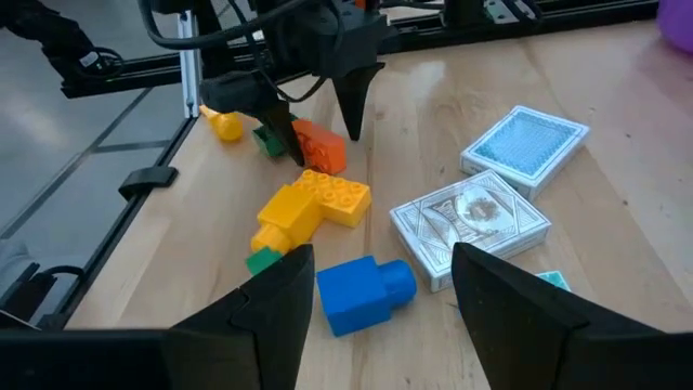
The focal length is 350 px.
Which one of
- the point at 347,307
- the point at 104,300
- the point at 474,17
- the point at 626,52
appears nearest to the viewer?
the point at 347,307

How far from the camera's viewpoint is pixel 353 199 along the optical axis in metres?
0.276

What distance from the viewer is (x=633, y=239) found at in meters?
0.234

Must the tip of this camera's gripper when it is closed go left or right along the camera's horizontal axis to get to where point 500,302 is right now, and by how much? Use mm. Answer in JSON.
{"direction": "right", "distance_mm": 23}

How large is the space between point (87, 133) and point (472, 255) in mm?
2690

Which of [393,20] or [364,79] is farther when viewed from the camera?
[393,20]

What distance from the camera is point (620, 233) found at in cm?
23.8

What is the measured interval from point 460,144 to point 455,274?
0.824ft

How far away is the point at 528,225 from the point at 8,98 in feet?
12.764

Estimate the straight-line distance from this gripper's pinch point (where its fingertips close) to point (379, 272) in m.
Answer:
0.111

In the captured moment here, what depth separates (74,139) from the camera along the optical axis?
2.138 meters

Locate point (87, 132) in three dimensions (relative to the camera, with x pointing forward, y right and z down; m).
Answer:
(2.179, -1.644, -0.396)

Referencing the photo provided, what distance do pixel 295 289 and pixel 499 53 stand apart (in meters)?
0.458

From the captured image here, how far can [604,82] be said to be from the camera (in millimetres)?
361

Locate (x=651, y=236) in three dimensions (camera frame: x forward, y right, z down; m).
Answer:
(0.233, 0.202, 0.027)

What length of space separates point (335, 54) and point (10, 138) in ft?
9.924

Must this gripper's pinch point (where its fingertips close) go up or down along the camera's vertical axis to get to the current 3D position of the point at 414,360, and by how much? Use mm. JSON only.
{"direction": "down", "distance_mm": 77}

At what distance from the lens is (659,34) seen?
408 millimetres

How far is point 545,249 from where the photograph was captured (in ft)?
0.787

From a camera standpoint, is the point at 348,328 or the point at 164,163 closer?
the point at 348,328

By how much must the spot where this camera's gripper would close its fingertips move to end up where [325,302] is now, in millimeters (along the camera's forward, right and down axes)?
(97, -25, 44)

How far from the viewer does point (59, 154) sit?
80.29 inches

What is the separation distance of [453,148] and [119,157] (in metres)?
2.051

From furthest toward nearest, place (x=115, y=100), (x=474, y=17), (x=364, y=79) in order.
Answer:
(x=115, y=100) > (x=474, y=17) > (x=364, y=79)

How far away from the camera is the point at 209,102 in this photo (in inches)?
10.78

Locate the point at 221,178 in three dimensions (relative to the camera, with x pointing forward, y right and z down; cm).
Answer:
(35.6, -13.0, -1.8)

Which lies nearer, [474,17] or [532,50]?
[532,50]
